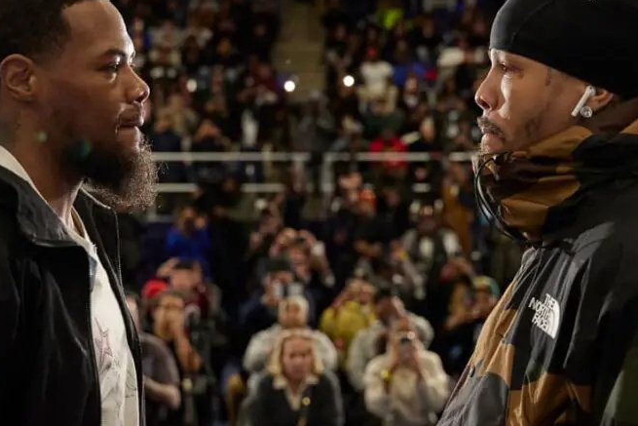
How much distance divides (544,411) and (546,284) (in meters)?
0.21

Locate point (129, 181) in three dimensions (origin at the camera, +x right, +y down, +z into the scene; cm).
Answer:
(-31, -5, 212)

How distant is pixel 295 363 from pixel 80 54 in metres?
5.27

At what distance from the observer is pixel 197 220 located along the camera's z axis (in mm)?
10901

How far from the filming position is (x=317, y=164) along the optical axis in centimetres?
1221

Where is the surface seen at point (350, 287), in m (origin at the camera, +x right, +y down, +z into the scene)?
(0.21, 0.50, 8.94)

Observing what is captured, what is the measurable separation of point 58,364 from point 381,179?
398 inches

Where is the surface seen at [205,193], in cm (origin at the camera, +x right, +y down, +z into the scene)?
(-101, -17, 1158)

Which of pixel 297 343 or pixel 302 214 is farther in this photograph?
pixel 302 214

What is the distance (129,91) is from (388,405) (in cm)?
546

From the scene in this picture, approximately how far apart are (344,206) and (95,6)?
30.0 ft

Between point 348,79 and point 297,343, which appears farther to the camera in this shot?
point 348,79

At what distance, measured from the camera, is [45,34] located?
199 cm

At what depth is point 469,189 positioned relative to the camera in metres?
11.6

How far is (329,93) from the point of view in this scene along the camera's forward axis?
1439cm

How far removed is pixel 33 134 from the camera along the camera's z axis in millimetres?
2030

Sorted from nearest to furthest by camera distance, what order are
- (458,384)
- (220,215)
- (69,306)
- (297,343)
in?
1. (69,306)
2. (458,384)
3. (297,343)
4. (220,215)

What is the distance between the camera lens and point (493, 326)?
7.14 feet

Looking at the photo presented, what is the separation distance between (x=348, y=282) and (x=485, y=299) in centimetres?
138

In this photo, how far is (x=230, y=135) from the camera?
13356 millimetres

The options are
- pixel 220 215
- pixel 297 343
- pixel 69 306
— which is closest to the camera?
pixel 69 306

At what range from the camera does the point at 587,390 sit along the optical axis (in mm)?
1902
